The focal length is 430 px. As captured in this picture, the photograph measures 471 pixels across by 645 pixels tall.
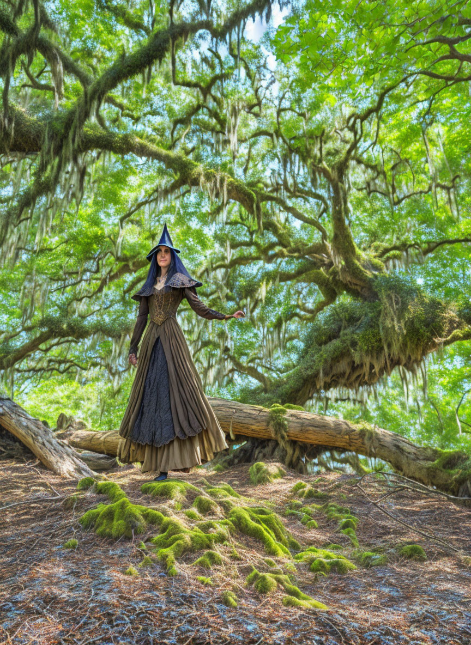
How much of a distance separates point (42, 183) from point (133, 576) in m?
8.68

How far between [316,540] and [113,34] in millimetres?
10920

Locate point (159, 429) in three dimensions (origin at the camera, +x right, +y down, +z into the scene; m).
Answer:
(-0.72, 1.02, 4.11)

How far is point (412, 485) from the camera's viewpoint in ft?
19.9

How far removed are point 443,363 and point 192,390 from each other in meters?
12.3

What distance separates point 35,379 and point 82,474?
454 inches

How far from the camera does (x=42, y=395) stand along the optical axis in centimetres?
1905

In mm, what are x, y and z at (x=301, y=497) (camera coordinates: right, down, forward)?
(791, 2105, 5203)

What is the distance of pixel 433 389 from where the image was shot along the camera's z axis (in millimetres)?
15789

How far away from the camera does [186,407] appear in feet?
13.6

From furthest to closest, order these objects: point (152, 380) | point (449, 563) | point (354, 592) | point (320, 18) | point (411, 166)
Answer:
point (411, 166)
point (320, 18)
point (152, 380)
point (449, 563)
point (354, 592)

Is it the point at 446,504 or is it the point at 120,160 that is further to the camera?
the point at 120,160

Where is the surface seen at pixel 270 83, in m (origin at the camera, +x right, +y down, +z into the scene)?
(0.84, -5.83, 10.52)

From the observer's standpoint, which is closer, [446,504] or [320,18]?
[446,504]

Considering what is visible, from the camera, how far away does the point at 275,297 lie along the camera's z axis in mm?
12328

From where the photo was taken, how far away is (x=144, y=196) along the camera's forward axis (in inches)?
462

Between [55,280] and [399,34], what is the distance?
10.9 m

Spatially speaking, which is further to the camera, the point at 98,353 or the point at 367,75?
the point at 98,353

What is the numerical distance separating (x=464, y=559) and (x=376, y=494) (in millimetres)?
2221

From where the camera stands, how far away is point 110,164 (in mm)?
11516

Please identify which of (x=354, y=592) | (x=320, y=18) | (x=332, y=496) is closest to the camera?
(x=354, y=592)

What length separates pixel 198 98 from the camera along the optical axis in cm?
1067

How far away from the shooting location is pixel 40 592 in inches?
75.8
